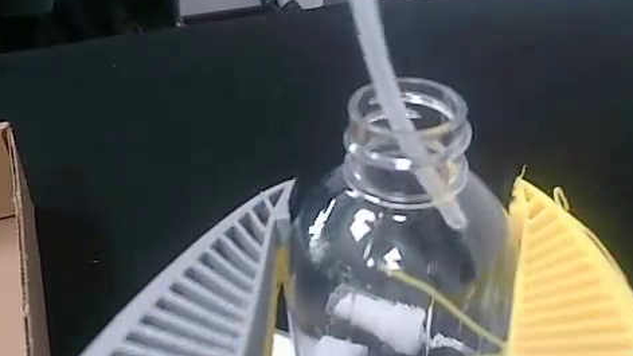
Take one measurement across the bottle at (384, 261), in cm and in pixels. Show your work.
Real size ≈ 4.2 cm
Opposite edges: (289, 261), (515, 261)
Size in the image = 515 − 289 = 226 px
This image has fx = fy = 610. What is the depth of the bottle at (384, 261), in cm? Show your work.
Depth = focal length × real size / size in the image = 610 × 4.2 / 226 = 11.3 cm
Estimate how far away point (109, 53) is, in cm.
47.8
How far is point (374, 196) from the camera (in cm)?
11.1
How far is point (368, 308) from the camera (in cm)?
10.9
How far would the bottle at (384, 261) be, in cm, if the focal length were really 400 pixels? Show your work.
Depth = focal length × real size / size in the image = 400 × 4.2 / 226 = 7.4 cm
